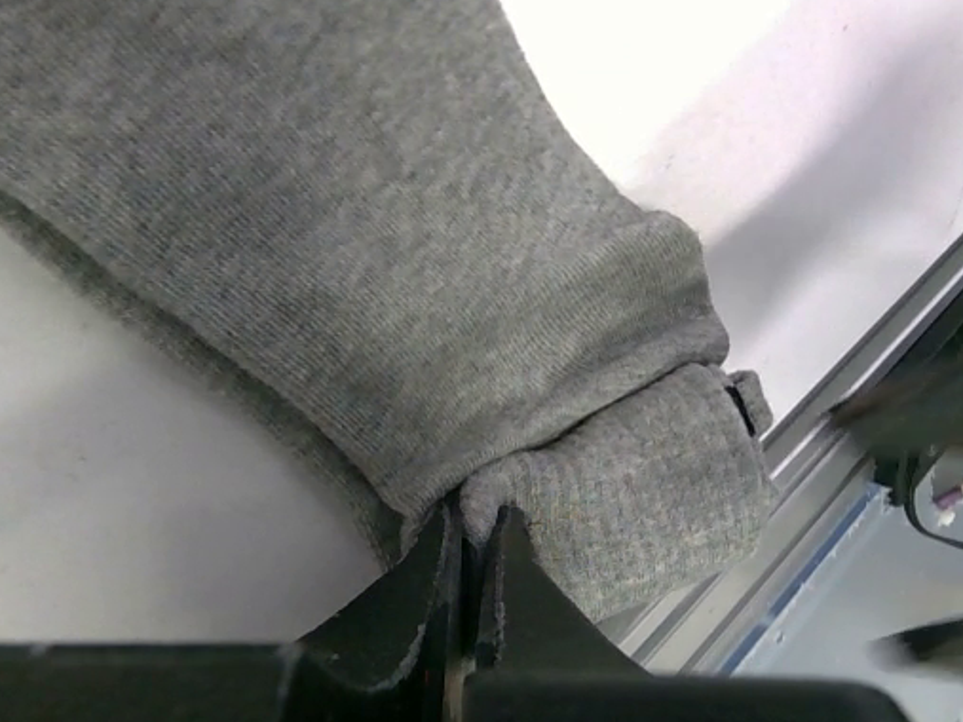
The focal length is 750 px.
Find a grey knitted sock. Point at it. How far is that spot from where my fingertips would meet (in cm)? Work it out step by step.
Where the fingertips would meet: pixel (484, 520), depth ≈ 14.9 cm
Grey knitted sock: pixel (320, 166), depth ≈ 11.6 cm
Ahead = object depth - fingertip depth = 11.6 - 14.9 = -3.3 cm
Right of the fingertips ≈ -2.4 cm
Down from the fingertips ≈ -5.9 cm
Straight-line distance = √(ahead² + right² + down²) = √((-3.3)² + (-2.4)² + (-5.9)²) = 7.2 cm
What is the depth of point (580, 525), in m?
0.157
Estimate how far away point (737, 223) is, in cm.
20.1
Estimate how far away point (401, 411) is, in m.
0.139
